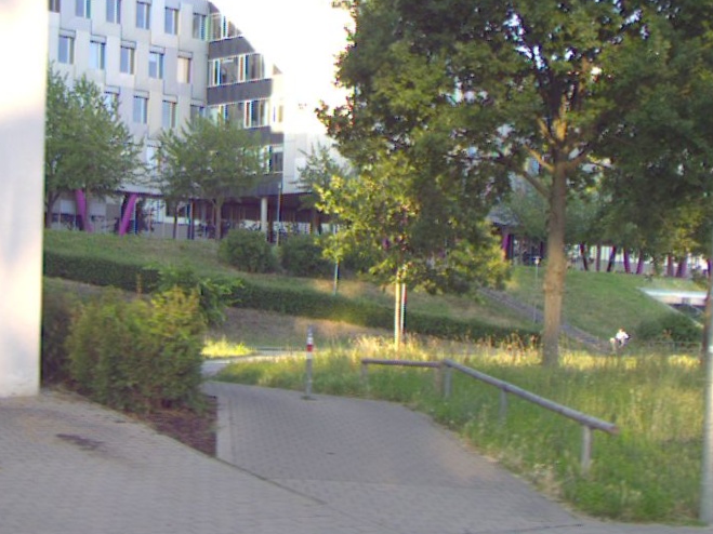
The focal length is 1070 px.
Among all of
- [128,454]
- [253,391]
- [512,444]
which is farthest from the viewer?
[253,391]

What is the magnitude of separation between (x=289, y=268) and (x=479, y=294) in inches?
579

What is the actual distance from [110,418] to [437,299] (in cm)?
5941

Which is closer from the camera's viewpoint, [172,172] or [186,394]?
[186,394]

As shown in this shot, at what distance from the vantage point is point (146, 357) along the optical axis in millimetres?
12149

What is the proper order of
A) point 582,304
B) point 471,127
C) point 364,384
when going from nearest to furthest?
1. point 364,384
2. point 471,127
3. point 582,304

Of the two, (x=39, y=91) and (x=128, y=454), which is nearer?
(x=128, y=454)

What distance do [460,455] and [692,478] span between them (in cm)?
234

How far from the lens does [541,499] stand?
28.0 feet

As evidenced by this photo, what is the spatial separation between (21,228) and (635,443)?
7.24 metres

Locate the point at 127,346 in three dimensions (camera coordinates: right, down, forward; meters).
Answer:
(-2.67, 0.88, 12.11)

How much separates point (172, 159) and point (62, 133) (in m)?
8.70

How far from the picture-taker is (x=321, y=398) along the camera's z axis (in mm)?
13756

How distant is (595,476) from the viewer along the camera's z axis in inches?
358

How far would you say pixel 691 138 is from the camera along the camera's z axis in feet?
64.1

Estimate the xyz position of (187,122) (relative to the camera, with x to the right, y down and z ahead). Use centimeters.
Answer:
(-1207, -982, 7533)

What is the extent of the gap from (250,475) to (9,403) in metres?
3.80

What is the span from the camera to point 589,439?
1104 centimetres

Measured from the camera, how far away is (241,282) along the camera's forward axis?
57.9 m

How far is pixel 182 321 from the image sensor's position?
12738mm

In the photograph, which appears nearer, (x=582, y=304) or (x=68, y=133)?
(x=68, y=133)

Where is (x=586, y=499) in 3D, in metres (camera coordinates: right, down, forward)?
(1.77, 1.77, 8.69)

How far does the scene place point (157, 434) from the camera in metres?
10.2
